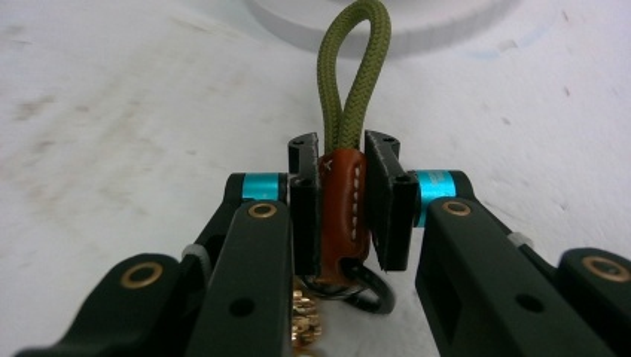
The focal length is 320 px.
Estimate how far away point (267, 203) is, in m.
0.08
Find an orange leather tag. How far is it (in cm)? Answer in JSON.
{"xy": [343, 164], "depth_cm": 9.8}
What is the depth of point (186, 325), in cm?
5.9
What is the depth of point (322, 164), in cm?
10.2
